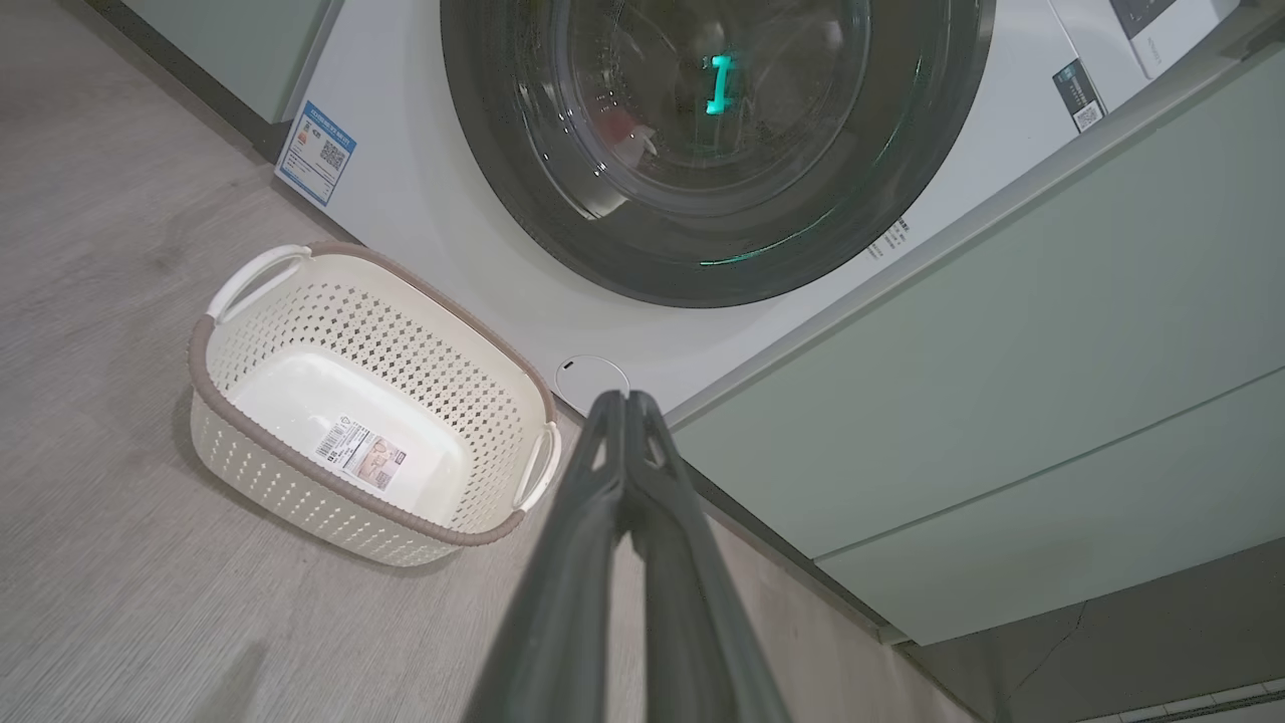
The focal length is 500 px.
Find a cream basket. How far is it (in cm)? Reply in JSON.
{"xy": [372, 410], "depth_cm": 56.6}
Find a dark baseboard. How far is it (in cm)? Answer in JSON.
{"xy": [265, 134], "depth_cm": 62.6}
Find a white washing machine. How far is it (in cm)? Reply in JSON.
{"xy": [663, 174], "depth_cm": 55.9}
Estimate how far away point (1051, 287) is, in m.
0.548
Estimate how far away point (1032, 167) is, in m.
0.474
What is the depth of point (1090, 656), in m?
1.055
